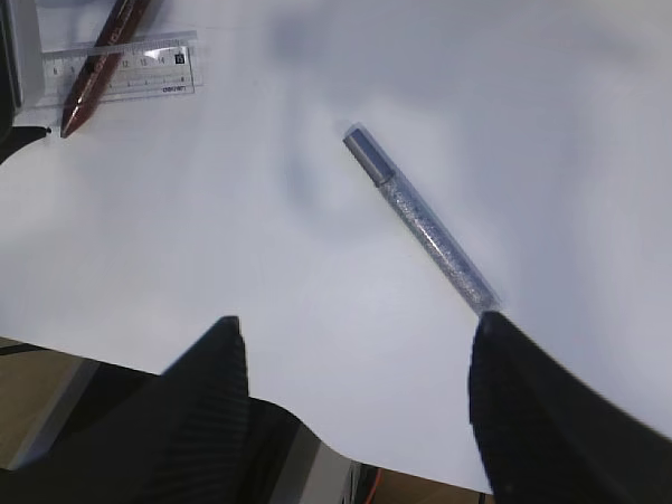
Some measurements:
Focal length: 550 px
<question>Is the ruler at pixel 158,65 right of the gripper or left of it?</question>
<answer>Left.</answer>
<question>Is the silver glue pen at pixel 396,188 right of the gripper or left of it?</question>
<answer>Right.</answer>
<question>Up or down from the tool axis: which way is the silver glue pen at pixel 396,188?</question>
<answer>You'd move down.</answer>
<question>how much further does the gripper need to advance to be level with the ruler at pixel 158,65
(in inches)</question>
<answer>That'd be 8.6 inches.</answer>
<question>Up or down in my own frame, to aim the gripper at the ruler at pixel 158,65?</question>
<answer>The gripper should go up.</answer>
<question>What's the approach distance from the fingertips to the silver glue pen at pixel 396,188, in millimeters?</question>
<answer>I'd say 178 millimeters.</answer>
